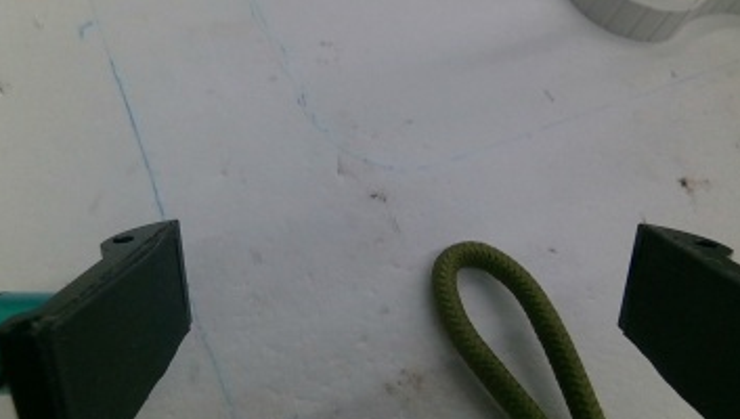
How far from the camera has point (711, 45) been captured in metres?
0.212

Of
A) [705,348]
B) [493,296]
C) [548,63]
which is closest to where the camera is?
[705,348]

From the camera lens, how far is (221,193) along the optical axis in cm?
13.1

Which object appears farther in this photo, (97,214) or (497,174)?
(497,174)

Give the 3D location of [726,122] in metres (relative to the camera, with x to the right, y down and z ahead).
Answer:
(0.145, -0.035, 0.187)

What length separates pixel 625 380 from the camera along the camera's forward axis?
0.414 feet

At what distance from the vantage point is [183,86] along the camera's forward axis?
0.484ft

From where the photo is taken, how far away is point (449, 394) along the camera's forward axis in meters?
0.116

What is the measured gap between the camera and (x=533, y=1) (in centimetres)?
20.5

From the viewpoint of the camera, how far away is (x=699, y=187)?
16.7cm

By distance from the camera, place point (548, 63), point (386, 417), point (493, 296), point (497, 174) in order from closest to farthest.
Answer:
point (386, 417) < point (493, 296) < point (497, 174) < point (548, 63)

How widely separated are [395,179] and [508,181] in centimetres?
3.9

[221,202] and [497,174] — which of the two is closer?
[221,202]

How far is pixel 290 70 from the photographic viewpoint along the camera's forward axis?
159mm

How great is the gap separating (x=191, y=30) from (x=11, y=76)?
0.190ft

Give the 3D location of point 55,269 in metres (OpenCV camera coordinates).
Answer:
(-0.080, 0.015, 0.113)

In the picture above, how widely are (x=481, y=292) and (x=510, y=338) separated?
0.015 meters

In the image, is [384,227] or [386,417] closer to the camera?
[386,417]

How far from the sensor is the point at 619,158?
0.167m

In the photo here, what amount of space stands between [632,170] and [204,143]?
0.148 m

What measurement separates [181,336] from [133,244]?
2.2 cm

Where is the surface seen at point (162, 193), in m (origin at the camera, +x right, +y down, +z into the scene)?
(-0.059, -0.004, 0.128)

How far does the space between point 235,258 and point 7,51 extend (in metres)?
0.105
